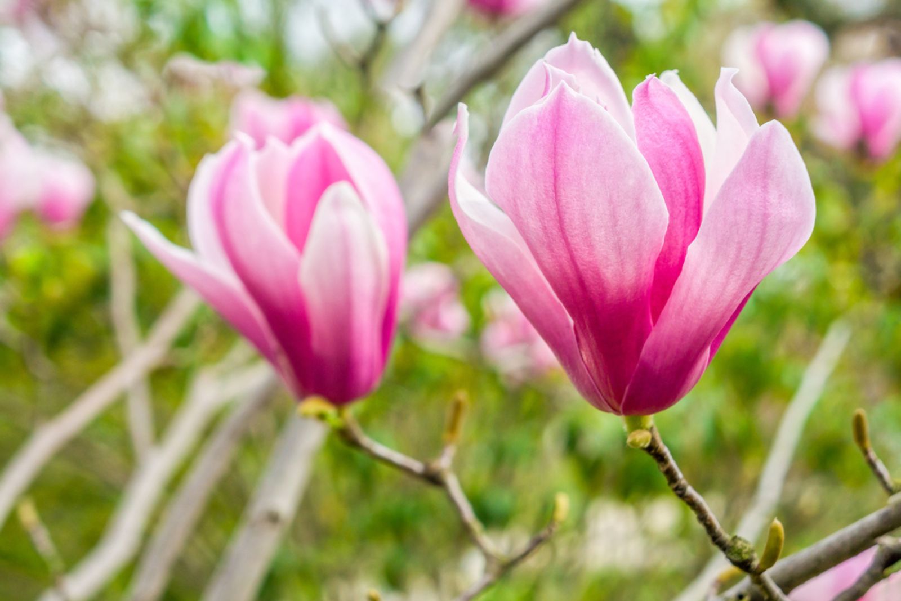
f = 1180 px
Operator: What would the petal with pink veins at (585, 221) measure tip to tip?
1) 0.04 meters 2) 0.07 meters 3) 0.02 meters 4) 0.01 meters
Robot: 2)
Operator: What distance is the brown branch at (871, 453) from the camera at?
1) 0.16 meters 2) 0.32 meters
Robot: 2)
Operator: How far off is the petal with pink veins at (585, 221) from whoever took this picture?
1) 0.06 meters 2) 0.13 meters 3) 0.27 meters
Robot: 3)
